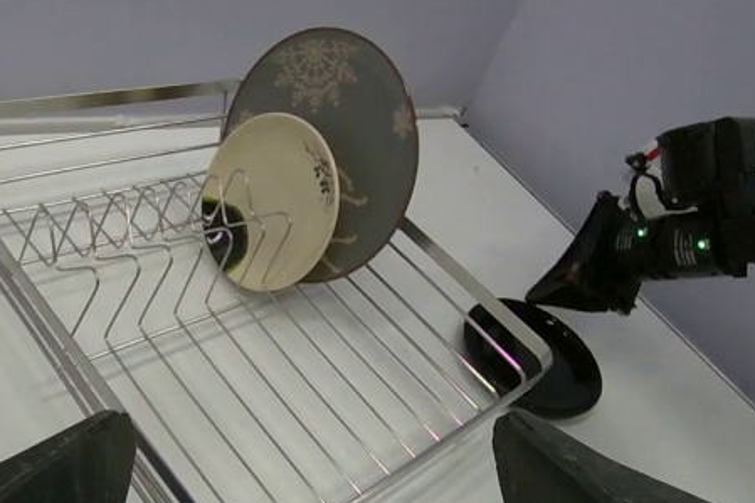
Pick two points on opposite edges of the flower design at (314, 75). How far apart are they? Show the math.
Real span ~ 5.7 cm
Edges: (313, 111), (316, 39)
Span in pixels = sqrt((316 - 313)**2 + (111 - 39)**2) = 72 px
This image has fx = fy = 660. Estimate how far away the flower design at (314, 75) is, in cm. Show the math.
Distance from the camera = focal length * real span / span in pixels = 660 * 5.7 / 72 = 52.2 cm
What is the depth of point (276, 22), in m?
0.749
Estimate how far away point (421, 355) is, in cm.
61.9
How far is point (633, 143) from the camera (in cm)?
85.4
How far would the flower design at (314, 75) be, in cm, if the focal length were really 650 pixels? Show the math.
Distance from the camera = focal length * real span / span in pixels = 650 * 5.7 / 72 = 51.5 cm
